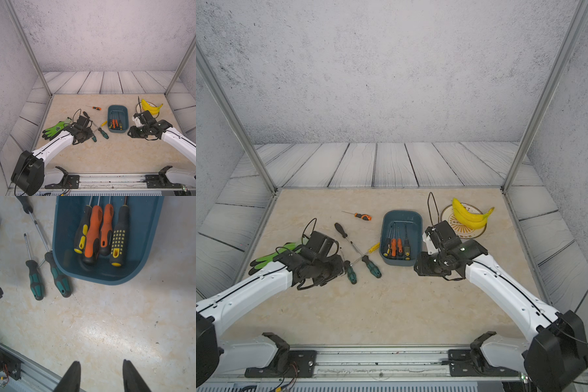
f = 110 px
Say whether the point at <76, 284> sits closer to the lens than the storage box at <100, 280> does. no
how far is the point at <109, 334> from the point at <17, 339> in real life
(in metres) approx. 0.330m
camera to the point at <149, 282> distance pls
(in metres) approx. 0.198m
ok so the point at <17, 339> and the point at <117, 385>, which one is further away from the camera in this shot the point at <17, 339>
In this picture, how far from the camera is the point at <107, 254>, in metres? approx. 0.209m
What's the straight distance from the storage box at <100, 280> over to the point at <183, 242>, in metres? approx. 0.146m
